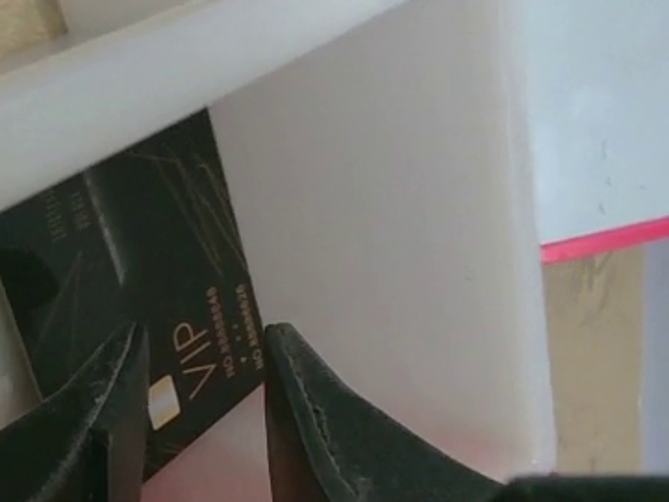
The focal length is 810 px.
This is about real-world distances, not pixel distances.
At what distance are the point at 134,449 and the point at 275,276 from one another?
3.47 inches

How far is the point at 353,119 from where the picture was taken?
159 mm

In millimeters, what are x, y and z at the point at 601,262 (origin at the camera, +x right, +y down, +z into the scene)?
(126, 6, 411)

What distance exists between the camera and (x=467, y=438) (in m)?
0.180

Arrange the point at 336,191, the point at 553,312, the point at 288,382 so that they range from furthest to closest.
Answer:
1. the point at 553,312
2. the point at 336,191
3. the point at 288,382

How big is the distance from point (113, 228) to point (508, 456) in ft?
0.314

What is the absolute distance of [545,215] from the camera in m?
0.218

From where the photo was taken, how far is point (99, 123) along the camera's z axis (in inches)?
3.02

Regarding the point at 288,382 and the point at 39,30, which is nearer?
the point at 288,382

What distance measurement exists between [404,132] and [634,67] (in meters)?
0.082

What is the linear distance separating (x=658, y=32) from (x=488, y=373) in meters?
0.096

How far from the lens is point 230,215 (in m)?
0.194

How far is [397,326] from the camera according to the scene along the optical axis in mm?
180

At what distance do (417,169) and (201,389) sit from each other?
7.8cm

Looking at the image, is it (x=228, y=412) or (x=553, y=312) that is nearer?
(x=228, y=412)

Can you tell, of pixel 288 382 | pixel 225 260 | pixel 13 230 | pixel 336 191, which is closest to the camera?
pixel 288 382

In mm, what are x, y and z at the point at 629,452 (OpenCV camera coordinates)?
(167, 117, 491)

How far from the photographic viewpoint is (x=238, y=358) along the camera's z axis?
0.665 ft

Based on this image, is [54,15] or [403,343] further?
[403,343]

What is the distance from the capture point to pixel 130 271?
0.172m

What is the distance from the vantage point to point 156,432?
18.4 cm

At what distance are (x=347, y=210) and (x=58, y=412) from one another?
0.090m

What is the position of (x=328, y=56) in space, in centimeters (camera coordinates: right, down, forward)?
(-0.2, -3.7, 15.5)
